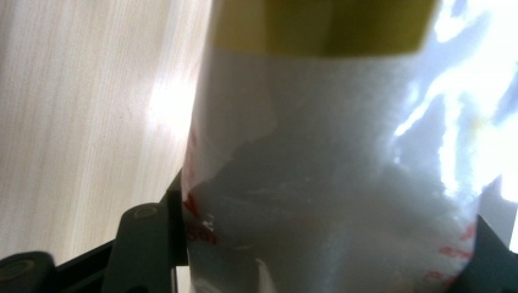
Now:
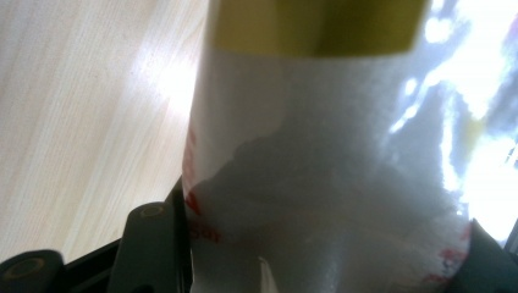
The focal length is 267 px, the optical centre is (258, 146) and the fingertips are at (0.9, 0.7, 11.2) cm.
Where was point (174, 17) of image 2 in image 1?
[179, 50]
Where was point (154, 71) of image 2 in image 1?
[170, 103]
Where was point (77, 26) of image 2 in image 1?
[99, 75]
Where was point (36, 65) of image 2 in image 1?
[70, 117]
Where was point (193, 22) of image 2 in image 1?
[197, 52]
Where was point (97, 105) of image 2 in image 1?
[125, 144]
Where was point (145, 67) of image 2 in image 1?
[162, 100]
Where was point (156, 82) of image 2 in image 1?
[173, 112]
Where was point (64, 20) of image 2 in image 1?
[87, 72]
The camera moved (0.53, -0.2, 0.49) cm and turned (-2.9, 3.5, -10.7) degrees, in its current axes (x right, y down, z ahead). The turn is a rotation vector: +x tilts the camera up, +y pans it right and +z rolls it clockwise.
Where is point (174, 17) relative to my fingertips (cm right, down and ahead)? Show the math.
In image 1: (179, 50)
Lens distortion: small
Without the rotation = (179, 50) rotated by (2.9, -3.5, 10.7) degrees = (181, 17)
Parallax in x = 181 - 174 = 7 px, too small to triangulate
Depth by eye ≈ 23.8 cm
Right of the camera ≈ -7.6 cm
Down from the camera ≈ -11.6 cm
From the fingertips = (right, down, depth) - fingertips = (-7.6, -11.6, 23.8) - (0.9, 0.7, 11.2) = (-8.5, -12.3, 12.6) cm
If I closed now, would that point be between the fingertips? no
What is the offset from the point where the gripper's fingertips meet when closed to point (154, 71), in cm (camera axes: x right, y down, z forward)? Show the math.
In image 1: (170, 103)
Lens distortion: small
Without the rotation = (170, 103) rotated by (2.9, -3.5, 10.7) degrees = (162, 70)
Parallax in x = 162 - 154 = 8 px, too small to triangulate
Depth by eye ≈ 23.9 cm
Right of the camera = (x - centre x) * depth / focal length = (154 - 258) * 23.9 / 267 = -9.3 cm
Down from the camera = (y - centre y) * depth / focal length = (71 - 146) * 23.9 / 267 = -6.7 cm
From the fingertips = (right, down, depth) - fingertips = (-9.3, -6.7, 23.9) - (0.9, 0.7, 11.2) = (-10.2, -7.4, 12.7) cm
If I closed now, would that point be between the fingertips? no
